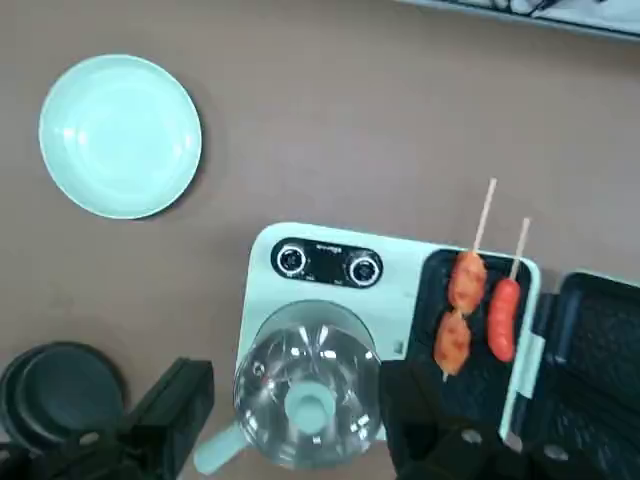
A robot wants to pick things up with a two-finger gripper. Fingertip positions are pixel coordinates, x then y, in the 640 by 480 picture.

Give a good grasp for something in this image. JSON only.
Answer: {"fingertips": [[479, 315], [519, 318]]}

